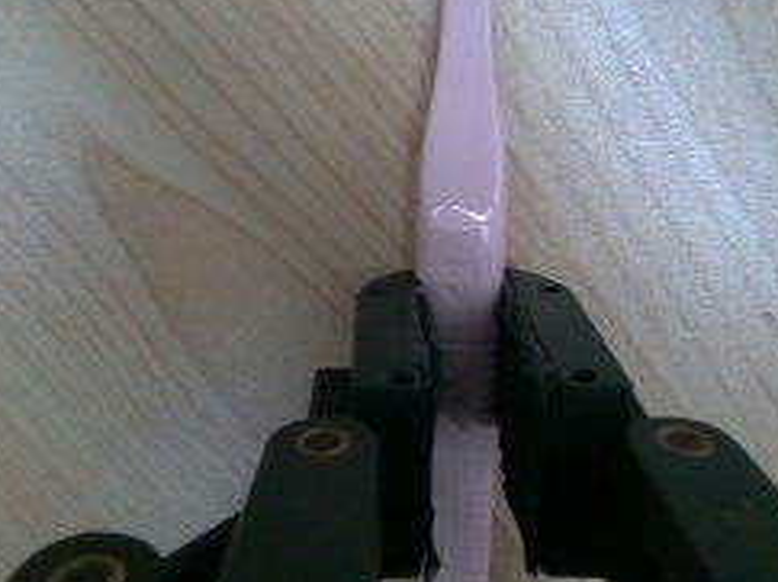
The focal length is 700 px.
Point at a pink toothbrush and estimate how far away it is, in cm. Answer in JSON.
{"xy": [464, 146], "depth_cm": 10.1}
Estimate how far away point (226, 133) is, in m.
0.104
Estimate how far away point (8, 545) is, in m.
0.124
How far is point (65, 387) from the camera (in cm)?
11.5
